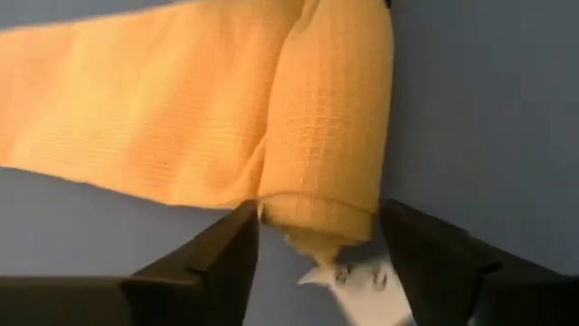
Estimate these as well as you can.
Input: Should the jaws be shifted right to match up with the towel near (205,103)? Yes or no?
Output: no
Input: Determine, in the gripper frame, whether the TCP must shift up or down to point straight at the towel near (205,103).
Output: up
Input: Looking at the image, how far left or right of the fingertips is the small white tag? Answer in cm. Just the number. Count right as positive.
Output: 2.1
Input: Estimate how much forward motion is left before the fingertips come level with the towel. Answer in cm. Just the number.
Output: 5.9
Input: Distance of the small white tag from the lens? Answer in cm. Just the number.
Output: 12.5
